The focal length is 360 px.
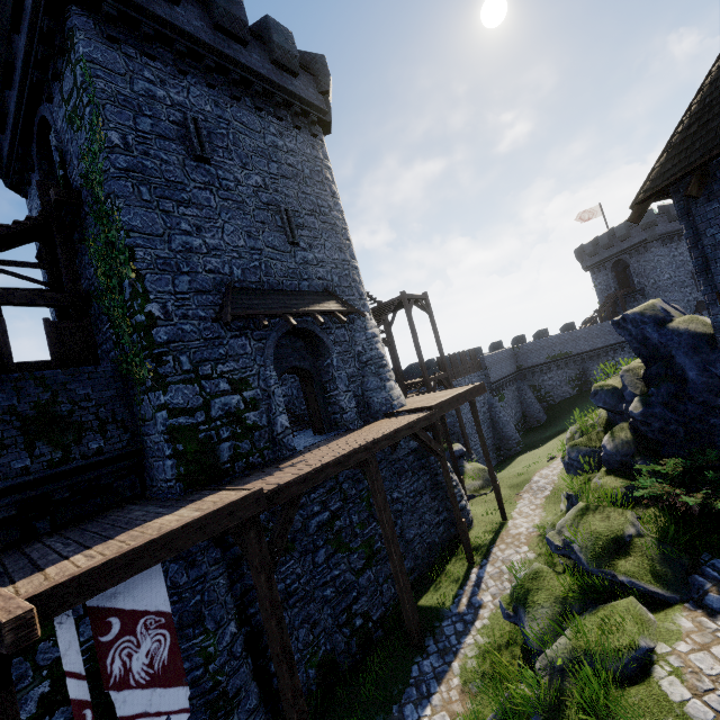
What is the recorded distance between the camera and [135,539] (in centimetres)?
614

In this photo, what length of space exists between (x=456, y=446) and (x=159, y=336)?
1830 cm

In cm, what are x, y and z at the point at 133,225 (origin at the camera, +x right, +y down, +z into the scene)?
(-615, -365, 977)

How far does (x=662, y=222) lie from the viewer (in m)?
37.7

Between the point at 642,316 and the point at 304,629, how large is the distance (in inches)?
522

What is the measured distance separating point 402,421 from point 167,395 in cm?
734

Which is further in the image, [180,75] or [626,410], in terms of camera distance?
[180,75]

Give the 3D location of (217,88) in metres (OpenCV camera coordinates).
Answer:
(-5.17, -9.86, 13.07)

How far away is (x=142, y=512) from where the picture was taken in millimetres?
8258

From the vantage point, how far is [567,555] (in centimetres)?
868

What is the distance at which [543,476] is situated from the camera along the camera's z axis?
1891 cm

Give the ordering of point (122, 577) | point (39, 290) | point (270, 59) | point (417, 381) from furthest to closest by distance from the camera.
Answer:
point (417, 381) > point (270, 59) > point (39, 290) > point (122, 577)

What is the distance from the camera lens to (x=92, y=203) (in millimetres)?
10594

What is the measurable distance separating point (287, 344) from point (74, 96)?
9.54 meters

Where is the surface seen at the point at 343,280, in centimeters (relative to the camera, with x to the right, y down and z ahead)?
(-72, -348, 1580)

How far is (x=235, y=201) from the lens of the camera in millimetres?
12469

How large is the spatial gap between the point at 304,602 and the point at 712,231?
1376cm

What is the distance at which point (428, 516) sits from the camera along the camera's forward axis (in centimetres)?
1448

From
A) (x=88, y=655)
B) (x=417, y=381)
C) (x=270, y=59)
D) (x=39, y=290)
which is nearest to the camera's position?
(x=88, y=655)

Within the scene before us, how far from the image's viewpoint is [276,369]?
13.1 meters

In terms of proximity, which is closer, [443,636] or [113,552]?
[113,552]

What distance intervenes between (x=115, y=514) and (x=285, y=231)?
10549mm
